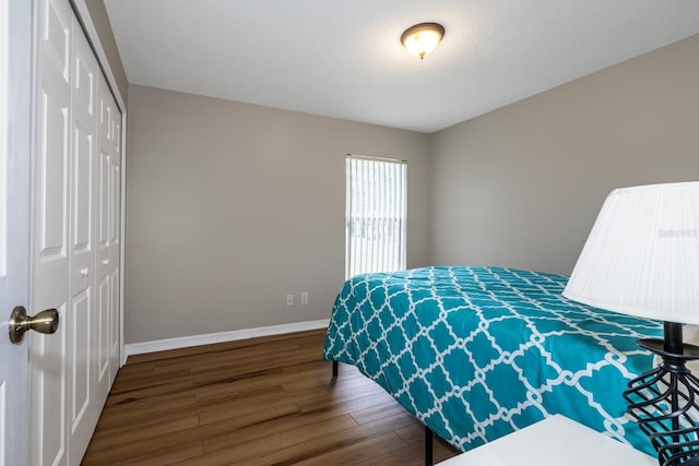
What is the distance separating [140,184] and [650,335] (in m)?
3.55

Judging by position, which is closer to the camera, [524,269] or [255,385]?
[255,385]

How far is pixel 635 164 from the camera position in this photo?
2482mm

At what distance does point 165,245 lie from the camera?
120 inches

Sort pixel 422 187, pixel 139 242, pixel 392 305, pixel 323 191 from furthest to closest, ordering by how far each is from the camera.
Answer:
pixel 422 187 > pixel 323 191 > pixel 139 242 > pixel 392 305

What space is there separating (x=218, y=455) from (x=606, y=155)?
3426mm

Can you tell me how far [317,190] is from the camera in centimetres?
372

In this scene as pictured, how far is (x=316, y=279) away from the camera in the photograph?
374 centimetres

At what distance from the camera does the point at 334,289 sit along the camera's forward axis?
383 cm

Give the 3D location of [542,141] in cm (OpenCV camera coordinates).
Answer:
(185, -88, 311)

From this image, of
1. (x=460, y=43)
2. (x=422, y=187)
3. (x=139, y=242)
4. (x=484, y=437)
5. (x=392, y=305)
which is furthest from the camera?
(x=422, y=187)

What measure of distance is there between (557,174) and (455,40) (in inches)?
63.0

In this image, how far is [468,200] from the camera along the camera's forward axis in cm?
394

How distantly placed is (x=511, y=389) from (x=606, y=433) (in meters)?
0.30

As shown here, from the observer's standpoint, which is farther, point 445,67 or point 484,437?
point 445,67

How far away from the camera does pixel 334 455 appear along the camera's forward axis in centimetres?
162

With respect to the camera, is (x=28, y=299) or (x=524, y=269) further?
(x=524, y=269)

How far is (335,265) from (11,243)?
3.20 m

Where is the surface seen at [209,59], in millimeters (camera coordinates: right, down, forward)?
(-1089, -1348, 2510)

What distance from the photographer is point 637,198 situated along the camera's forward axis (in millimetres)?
581

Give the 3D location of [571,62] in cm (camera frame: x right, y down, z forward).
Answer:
(174, -133, 253)

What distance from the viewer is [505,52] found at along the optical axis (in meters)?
2.40

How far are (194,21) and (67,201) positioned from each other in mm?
1466
